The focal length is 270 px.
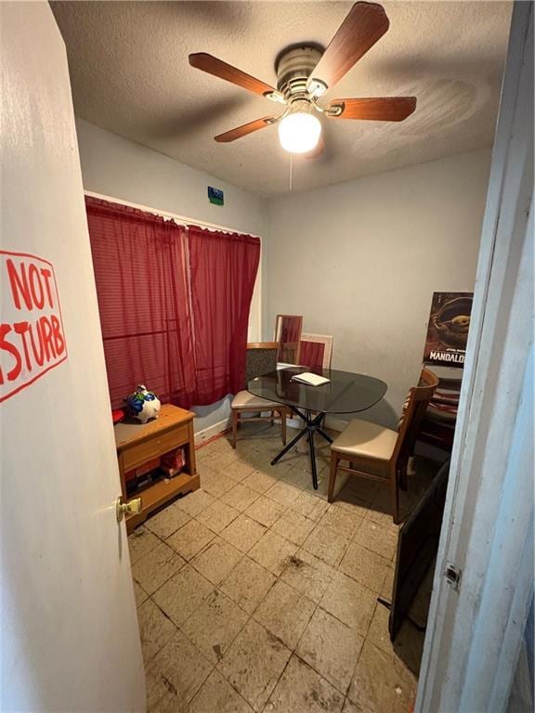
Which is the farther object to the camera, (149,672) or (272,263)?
(272,263)

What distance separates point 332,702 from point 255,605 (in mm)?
435

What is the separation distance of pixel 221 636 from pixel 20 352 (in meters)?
1.51

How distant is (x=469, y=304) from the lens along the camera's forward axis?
7.30 feet

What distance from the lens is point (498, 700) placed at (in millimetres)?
557

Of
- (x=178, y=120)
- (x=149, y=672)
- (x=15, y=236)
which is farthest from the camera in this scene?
(x=178, y=120)

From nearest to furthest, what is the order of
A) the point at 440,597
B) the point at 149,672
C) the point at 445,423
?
the point at 440,597
the point at 149,672
the point at 445,423

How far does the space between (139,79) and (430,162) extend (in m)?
2.11

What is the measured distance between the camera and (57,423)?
482mm

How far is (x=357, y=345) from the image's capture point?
9.05 ft

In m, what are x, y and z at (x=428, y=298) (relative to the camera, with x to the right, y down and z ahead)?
(1.38, -0.50, 2.35)

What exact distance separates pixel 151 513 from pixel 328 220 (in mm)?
2930

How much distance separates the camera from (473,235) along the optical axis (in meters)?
2.11

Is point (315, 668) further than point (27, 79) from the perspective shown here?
Yes

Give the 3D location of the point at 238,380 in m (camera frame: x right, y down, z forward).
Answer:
(-0.31, 0.25, 2.90)

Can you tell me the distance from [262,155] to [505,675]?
274cm

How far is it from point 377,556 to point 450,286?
6.73 ft

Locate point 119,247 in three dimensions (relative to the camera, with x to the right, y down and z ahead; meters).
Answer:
(-1.03, -0.76, 1.90)

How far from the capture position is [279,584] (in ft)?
4.69

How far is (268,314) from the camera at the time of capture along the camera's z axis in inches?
131

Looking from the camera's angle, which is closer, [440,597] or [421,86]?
[440,597]

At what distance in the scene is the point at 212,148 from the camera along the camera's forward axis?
2020 mm

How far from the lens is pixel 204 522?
5.97ft
